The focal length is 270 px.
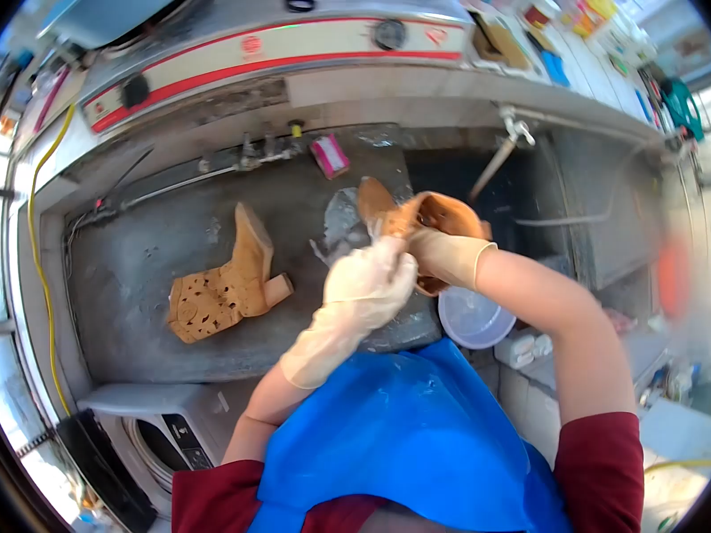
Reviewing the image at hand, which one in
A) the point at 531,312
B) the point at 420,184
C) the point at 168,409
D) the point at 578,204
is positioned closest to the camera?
the point at 531,312

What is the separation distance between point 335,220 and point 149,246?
556mm

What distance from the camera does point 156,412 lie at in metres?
0.461

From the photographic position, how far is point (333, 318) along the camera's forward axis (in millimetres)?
287

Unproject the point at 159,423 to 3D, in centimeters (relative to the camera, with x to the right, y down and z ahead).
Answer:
(-47.8, 39.0, 45.7)

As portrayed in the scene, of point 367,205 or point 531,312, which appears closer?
point 531,312

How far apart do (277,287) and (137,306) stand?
0.495 m

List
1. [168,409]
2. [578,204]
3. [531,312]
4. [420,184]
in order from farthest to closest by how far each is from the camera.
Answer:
[420,184] → [578,204] → [168,409] → [531,312]

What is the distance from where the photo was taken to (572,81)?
1.324 feet

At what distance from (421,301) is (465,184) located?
731mm

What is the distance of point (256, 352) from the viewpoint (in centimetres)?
65.2

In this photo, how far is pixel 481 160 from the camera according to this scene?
0.945 meters

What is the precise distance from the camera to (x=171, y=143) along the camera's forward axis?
0.497 meters

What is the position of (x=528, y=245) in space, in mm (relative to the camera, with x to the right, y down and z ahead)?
(741, -85, 1004)

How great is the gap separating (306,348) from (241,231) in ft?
1.235

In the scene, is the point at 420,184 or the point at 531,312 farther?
the point at 420,184

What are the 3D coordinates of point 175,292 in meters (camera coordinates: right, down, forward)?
(-0.475, 0.074, 0.608)

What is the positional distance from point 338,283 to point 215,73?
369 mm

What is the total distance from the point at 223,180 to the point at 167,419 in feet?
2.116

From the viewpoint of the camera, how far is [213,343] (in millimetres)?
627

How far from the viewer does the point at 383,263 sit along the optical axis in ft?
0.889

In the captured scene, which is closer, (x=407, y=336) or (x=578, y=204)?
(x=407, y=336)

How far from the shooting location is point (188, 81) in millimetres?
293
